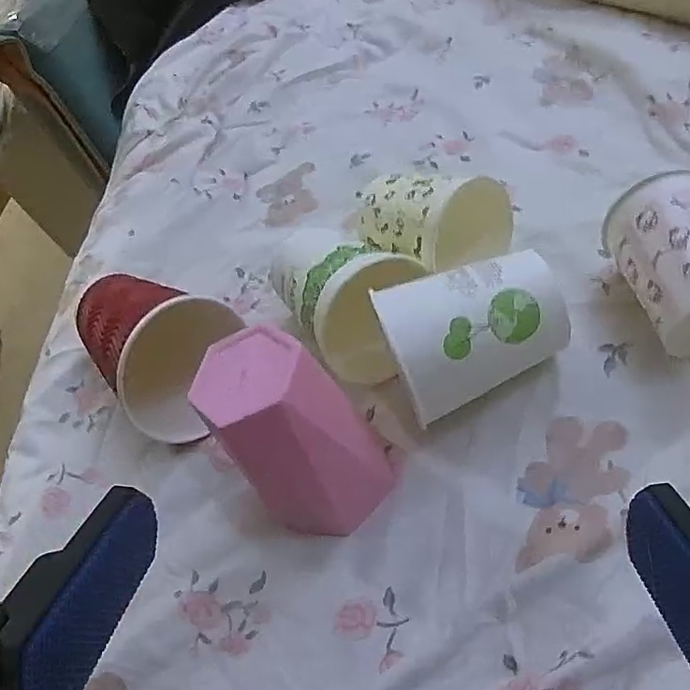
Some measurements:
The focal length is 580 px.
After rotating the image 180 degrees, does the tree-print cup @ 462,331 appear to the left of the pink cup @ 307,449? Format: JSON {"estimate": "yes"}
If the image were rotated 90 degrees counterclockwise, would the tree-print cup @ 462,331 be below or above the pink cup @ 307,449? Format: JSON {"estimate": "above"}
